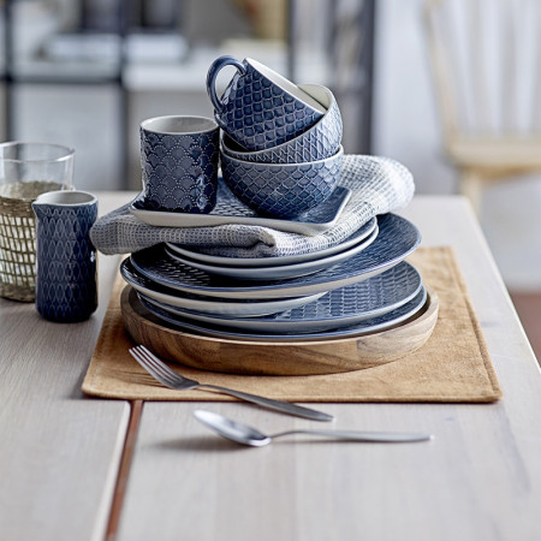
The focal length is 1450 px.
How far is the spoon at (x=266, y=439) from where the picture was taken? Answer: 1.25 meters.
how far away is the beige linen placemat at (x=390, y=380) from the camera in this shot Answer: 1.36 meters.
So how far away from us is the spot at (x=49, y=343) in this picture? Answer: 1.45 meters.
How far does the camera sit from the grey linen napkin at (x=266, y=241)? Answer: 1.38 meters.
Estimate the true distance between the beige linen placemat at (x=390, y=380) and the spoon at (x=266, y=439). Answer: 0.16 meters.
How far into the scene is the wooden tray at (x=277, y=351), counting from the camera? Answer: 1.36 meters.
